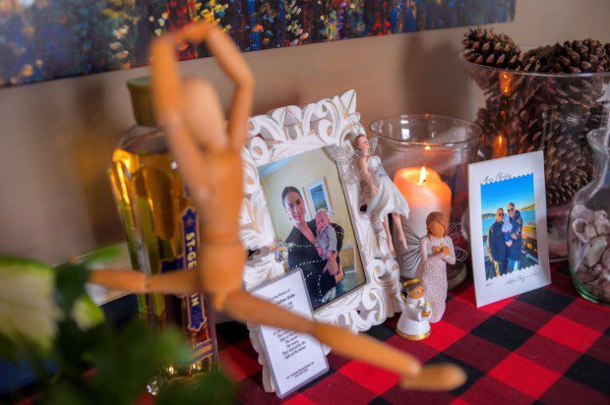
**Question:** For the gold glass bottle near x=161, y=231 and the printed photo with white border near x=508, y=226, whose distance to the camera is larger?
**Answer:** the printed photo with white border

**Question:** Tell me whether the framed photograph of woman and baby near x=315, y=223 is closer to the camera than the wooden artist mannequin. (yes/no)
**Answer:** no

**Question:** distance from camera to the clear glass vase near x=437, y=177? A rough figure will do. Say it as you would aloud.
**Answer:** ninety-three centimetres

**Question:** How far does the camera sit from the spot at x=552, y=162? A rough figure will do. Say it as you would aloud.
**Answer:** ninety-eight centimetres

**Question:** depth from camera for the spot at x=390, y=98
A rough figure will do. Say it as you would aloud.
**Answer:** one hundred two centimetres

**Question:** What's the z-distance of the spot at x=350, y=260 from the camera? A rough figure will do. Say it as you would aloud.
**Answer:** eighty-six centimetres

